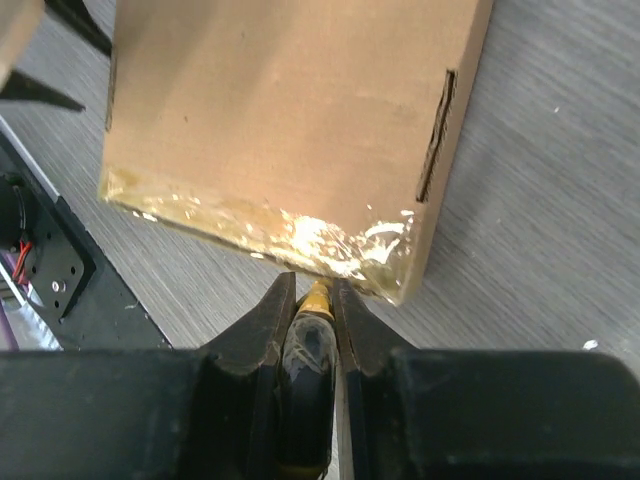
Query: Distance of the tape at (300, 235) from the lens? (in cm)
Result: It's about 17.7 centimetres away.
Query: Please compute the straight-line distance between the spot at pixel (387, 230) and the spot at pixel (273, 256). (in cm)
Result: ~5.7 centimetres
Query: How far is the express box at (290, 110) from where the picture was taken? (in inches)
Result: Somewhere near 6.9 inches.
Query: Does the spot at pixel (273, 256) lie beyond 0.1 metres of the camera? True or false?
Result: true
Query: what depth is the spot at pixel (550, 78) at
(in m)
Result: 0.156 metres or so.
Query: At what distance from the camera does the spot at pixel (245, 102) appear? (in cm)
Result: Estimated at 18.5 centimetres.
